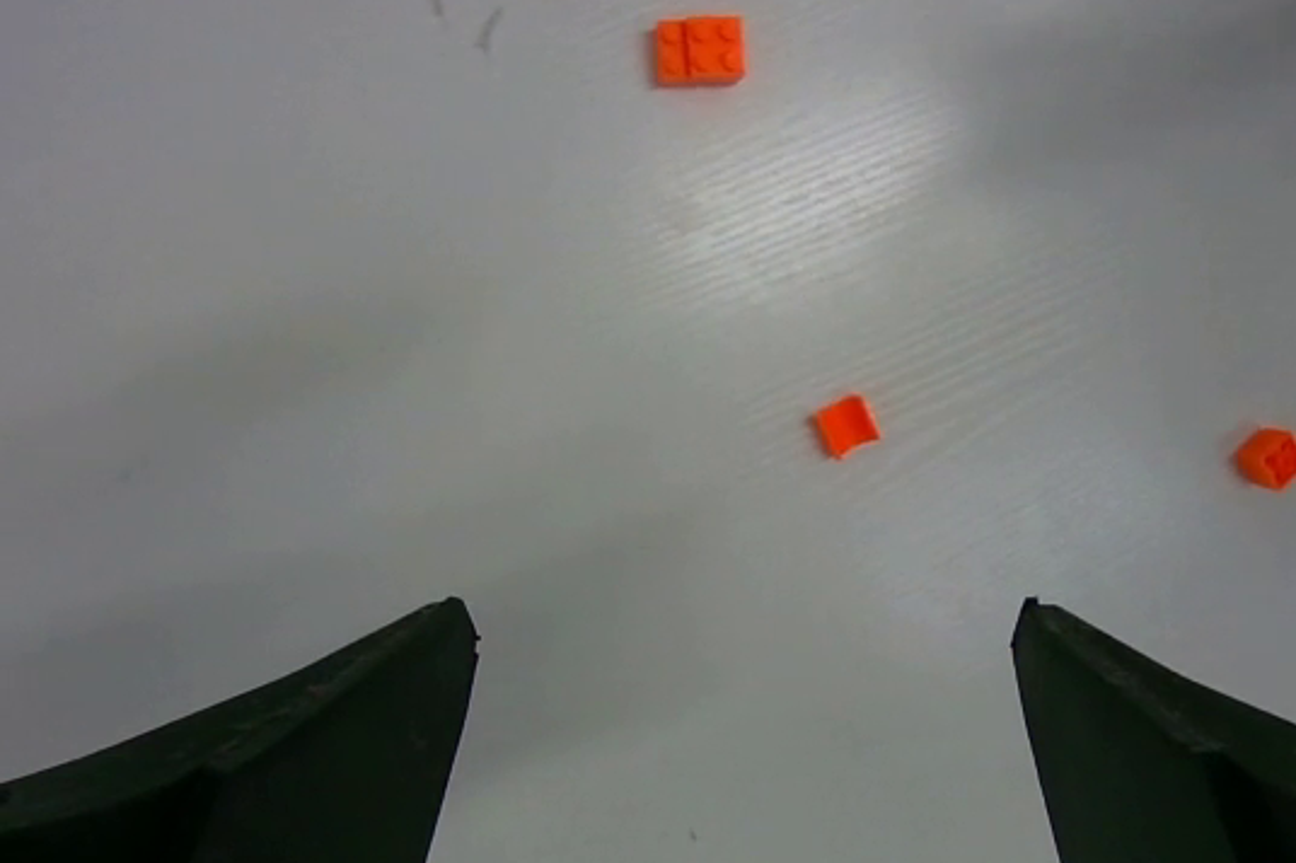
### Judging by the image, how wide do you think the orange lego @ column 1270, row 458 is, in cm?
2.1 centimetres

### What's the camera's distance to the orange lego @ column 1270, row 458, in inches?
13.3 inches

